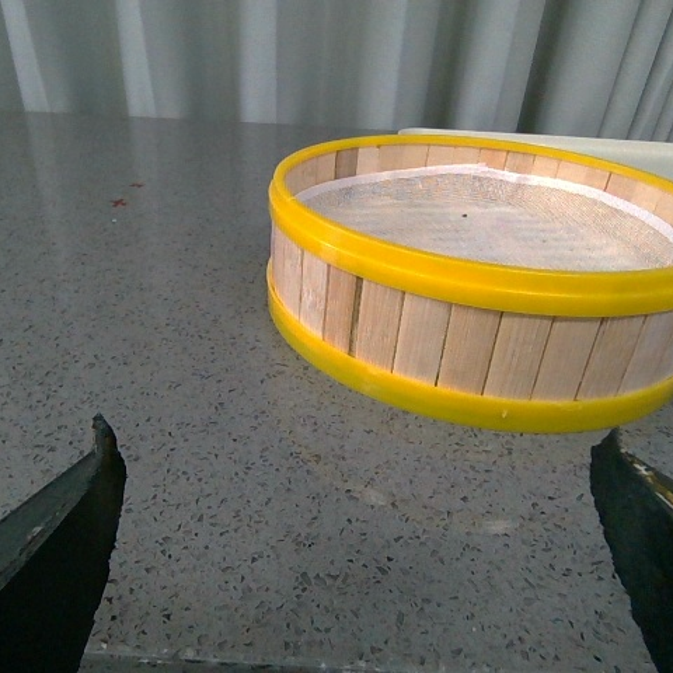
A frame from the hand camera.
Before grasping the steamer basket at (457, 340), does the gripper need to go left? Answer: Nope.
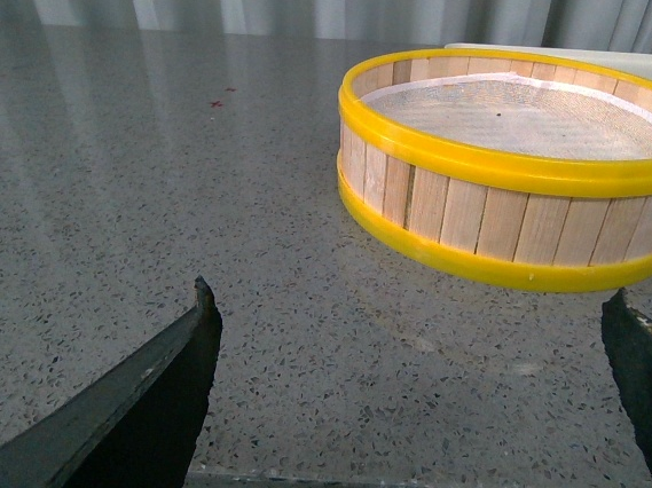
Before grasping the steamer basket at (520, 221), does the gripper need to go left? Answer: Nope.
